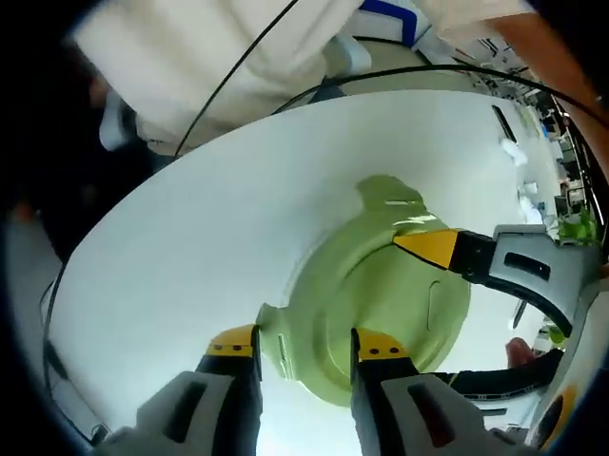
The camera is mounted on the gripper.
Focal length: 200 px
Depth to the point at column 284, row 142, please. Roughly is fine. 0.19 meters or so.
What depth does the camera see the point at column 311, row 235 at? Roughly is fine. I'd estimate 0.19 meters.
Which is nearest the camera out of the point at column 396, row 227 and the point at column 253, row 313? The closer one is the point at column 396, row 227.
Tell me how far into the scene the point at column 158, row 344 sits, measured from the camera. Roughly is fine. The point at column 158, row 344 sits about 0.14 meters away.
